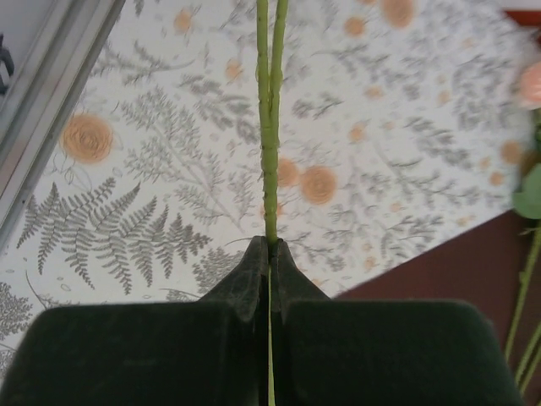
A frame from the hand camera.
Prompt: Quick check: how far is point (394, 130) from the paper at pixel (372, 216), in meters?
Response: They're about 0.095 m apart.

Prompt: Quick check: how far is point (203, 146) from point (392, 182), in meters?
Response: They're about 0.207 m apart.

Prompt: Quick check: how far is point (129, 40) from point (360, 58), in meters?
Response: They're about 0.221 m apart.

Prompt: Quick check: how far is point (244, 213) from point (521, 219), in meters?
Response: They're about 0.363 m apart.

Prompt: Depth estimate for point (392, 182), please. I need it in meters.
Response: Looks like 0.363 m.

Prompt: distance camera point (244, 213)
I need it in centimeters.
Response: 32.2 cm from the camera.

